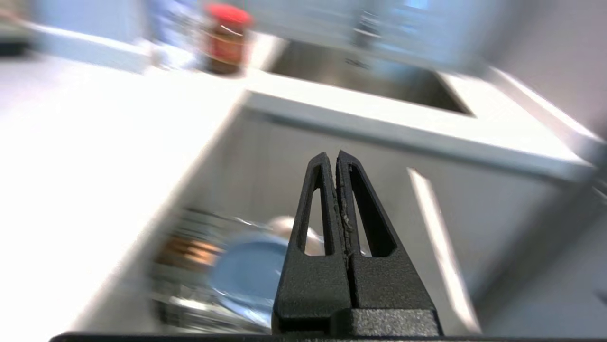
> Which is nearest the camera out of point (232, 318) and point (115, 257)?
Point (115, 257)
> does the camera sit more than 6 in from point (69, 216)
Yes
> please estimate depth for point (134, 238)
Measure in inches.
About 10.9 in
> How far into the scene is point (288, 208), counting from the camera? Measure in inches.
About 30.0 in
> What is the distance between point (232, 318) and point (69, 216), measured point to point? Measure in inches.
About 16.0 in
> hey which is further back, point (28, 254) or point (225, 127)
Point (225, 127)
> Point (288, 208) from point (28, 254), distance? Measure in inches.
About 21.5 in
